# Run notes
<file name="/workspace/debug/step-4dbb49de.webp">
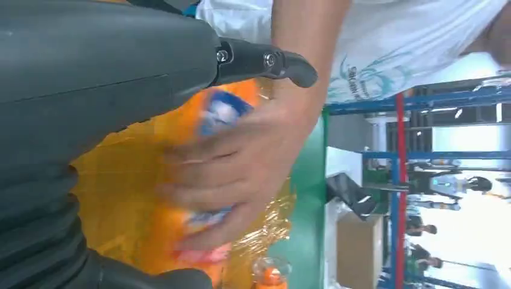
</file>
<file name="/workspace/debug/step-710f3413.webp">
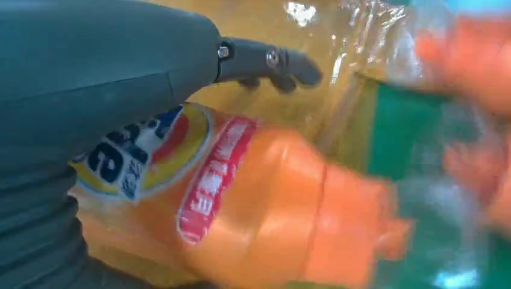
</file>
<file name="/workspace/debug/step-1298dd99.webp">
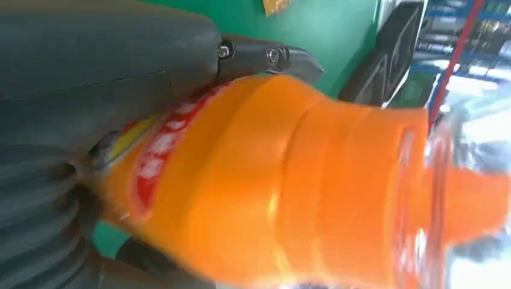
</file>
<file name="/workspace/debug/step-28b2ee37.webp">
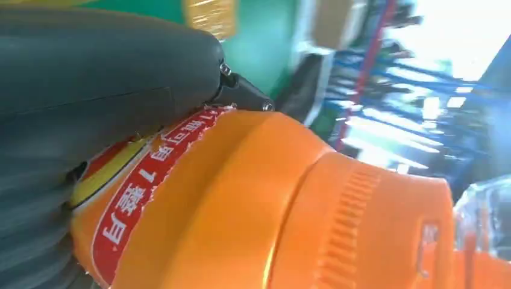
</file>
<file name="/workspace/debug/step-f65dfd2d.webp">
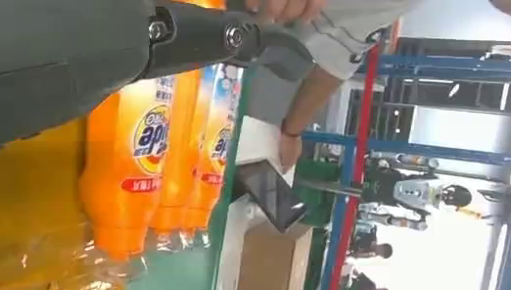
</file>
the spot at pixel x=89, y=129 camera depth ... 36.0cm.
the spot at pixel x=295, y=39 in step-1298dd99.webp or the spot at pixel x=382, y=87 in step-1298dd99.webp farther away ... The spot at pixel x=382, y=87 in step-1298dd99.webp.
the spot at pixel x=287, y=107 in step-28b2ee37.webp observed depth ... 84.2cm.
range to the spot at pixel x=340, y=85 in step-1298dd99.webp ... 64.2cm.
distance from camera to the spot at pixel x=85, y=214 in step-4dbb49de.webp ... 21.5cm.
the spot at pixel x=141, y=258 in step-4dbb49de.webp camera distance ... 25.5cm.
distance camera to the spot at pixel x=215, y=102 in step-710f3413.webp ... 18.0cm.
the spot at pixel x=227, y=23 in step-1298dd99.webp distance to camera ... 30.2cm.
